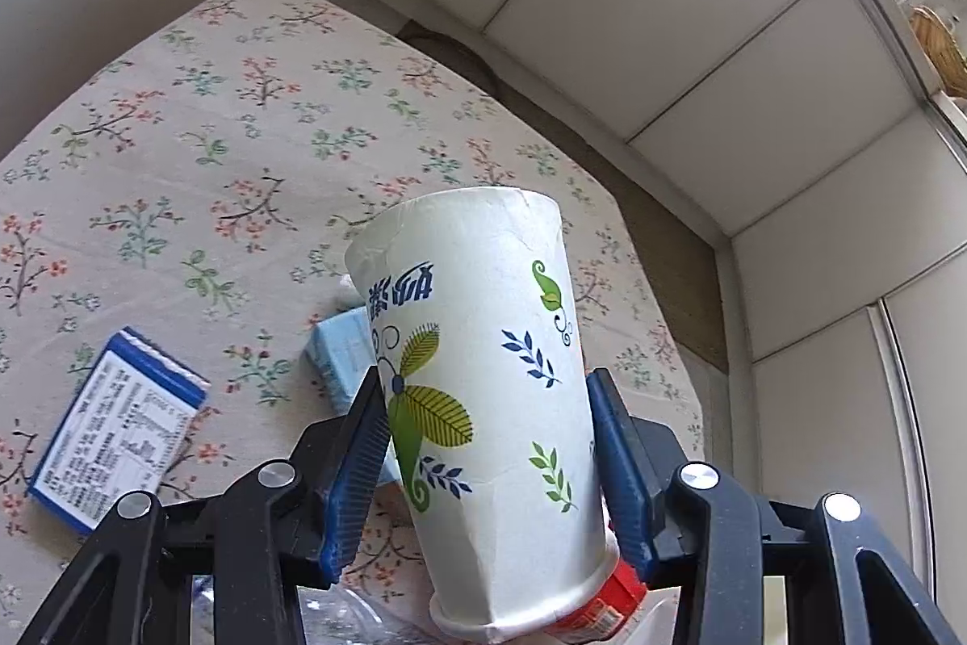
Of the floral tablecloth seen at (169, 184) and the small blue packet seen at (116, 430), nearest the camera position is the small blue packet.
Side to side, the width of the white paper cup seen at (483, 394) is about 39 mm.
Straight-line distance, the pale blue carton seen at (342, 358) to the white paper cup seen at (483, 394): 177 mm.
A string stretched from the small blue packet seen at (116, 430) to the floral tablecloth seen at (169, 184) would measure 152 mm.
